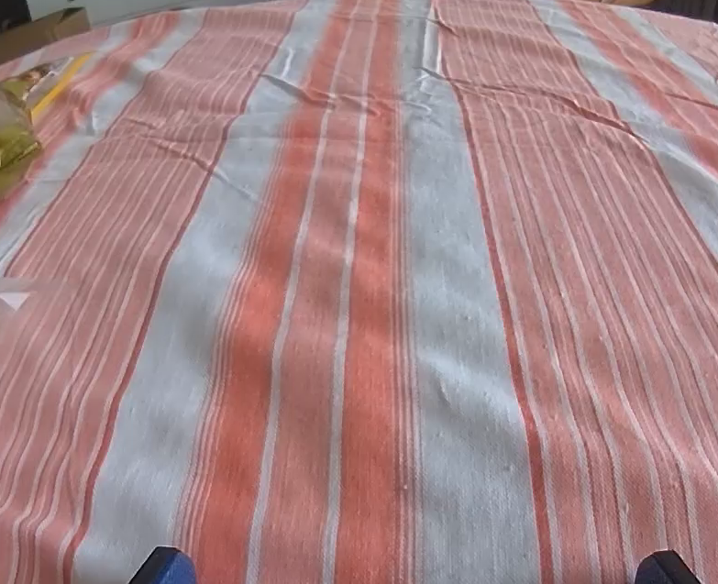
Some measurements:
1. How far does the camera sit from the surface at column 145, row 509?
12.0 cm.
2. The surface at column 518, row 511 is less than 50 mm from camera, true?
No.
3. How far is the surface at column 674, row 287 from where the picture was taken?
16.1 cm.
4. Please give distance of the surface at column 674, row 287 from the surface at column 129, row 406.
16.6 cm.
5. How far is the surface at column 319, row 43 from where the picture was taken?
34.7 cm.
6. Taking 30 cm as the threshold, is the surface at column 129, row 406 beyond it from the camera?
No.
